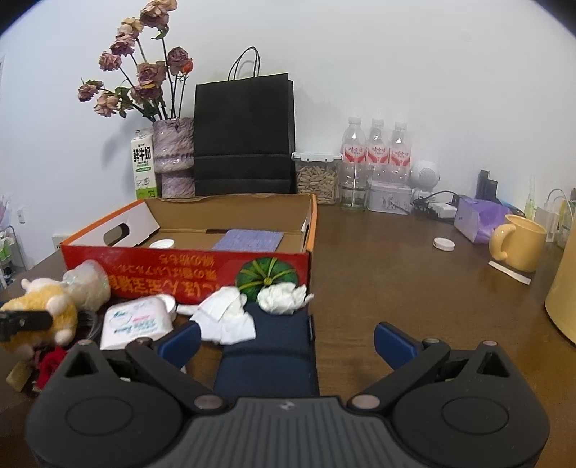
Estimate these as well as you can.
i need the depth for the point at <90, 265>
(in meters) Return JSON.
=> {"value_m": 0.249}
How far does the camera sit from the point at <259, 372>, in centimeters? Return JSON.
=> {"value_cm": 16.9}
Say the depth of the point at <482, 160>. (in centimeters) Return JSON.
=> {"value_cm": 61.0}
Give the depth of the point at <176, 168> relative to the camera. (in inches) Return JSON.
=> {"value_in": 25.5}
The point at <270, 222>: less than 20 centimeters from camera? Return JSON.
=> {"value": false}
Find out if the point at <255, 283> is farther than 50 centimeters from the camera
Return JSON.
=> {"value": false}
